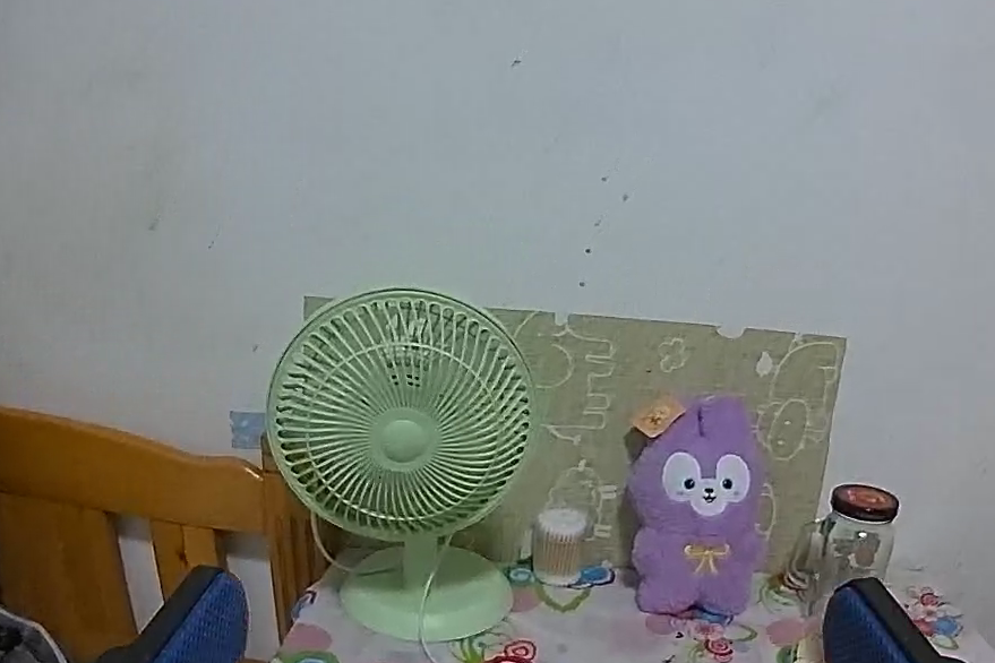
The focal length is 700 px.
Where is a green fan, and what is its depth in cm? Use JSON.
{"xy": [401, 392], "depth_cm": 52.0}
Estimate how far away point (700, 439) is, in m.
0.701
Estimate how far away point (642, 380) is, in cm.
73.9
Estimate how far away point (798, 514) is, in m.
0.766
